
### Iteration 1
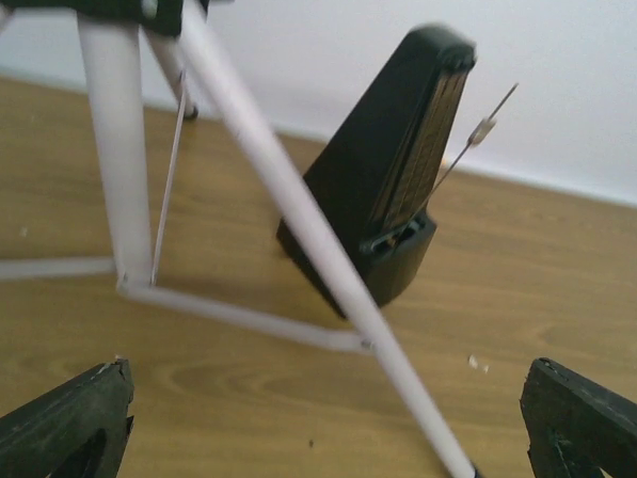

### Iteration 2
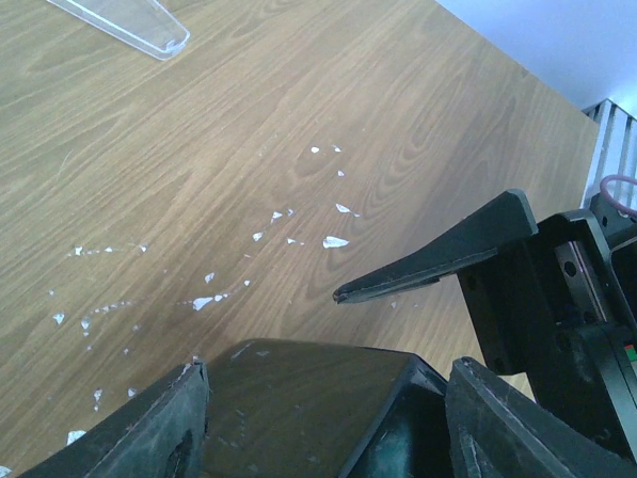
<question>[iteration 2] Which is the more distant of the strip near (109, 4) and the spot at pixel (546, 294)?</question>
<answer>the strip near (109, 4)</answer>
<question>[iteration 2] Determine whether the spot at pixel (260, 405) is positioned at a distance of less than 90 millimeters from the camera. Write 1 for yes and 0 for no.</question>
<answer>0</answer>

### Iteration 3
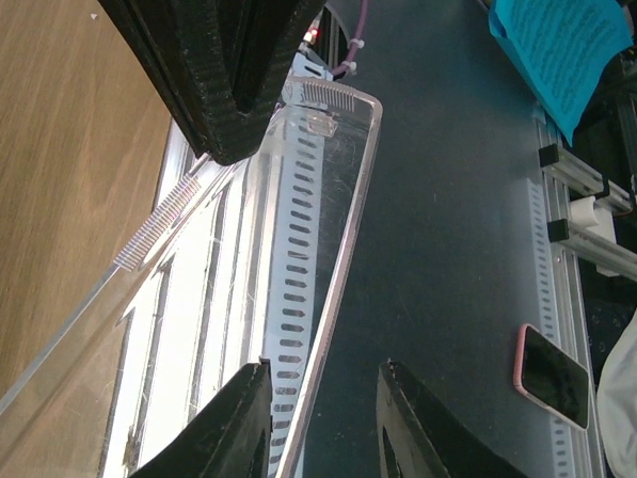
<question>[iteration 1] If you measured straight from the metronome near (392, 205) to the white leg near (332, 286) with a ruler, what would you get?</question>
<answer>approximately 121 millimeters</answer>

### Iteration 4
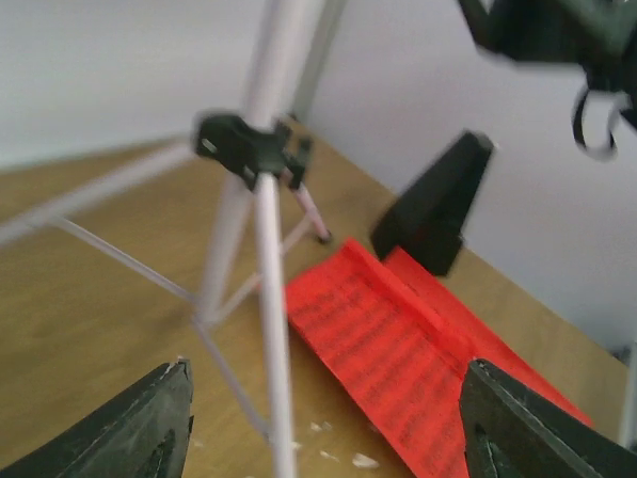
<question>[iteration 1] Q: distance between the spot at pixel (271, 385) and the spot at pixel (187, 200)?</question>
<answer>approximately 180 millimeters</answer>
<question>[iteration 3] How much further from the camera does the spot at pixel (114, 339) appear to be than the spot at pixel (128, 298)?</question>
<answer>approximately 117 millimeters</answer>
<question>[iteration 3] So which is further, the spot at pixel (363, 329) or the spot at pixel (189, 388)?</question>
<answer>the spot at pixel (363, 329)</answer>
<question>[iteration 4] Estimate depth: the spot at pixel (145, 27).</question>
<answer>approximately 528 millimeters</answer>
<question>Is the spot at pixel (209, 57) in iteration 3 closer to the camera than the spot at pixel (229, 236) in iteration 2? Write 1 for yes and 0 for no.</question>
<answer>1</answer>
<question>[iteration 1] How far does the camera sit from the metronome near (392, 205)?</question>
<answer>approximately 281 millimeters</answer>
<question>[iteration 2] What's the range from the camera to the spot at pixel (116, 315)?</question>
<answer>approximately 264 millimeters</answer>
